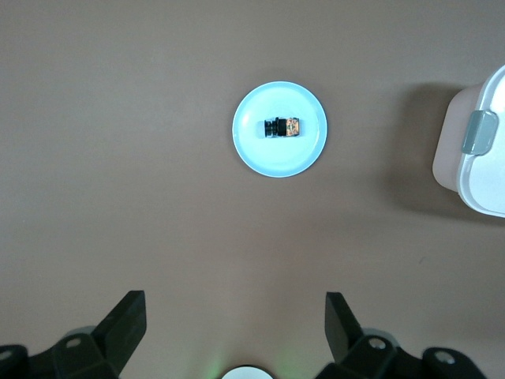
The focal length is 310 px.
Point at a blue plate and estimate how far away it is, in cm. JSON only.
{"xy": [260, 151], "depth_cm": 62.2}
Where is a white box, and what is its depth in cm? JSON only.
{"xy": [489, 173], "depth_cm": 46.5}
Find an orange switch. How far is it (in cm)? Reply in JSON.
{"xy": [284, 126], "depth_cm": 58.6}
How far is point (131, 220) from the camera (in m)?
0.67
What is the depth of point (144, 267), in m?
0.69
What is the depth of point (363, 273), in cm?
66.5
